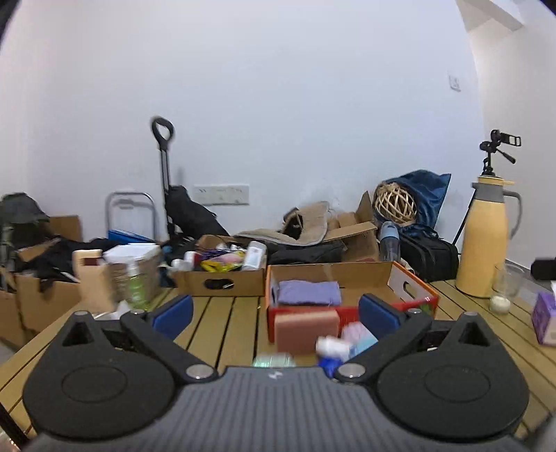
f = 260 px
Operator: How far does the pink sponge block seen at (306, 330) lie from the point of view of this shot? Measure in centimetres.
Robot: It's about 36.9 centimetres away.
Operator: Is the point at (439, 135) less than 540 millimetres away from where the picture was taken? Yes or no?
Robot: No
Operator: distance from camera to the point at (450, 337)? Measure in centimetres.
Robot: That's 6.9 centimetres.
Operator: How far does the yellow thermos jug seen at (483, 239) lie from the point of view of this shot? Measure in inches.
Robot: I'd estimate 19.1 inches.
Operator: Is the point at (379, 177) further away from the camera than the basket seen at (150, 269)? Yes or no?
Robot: Yes
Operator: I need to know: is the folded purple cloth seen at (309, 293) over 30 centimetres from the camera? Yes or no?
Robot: Yes
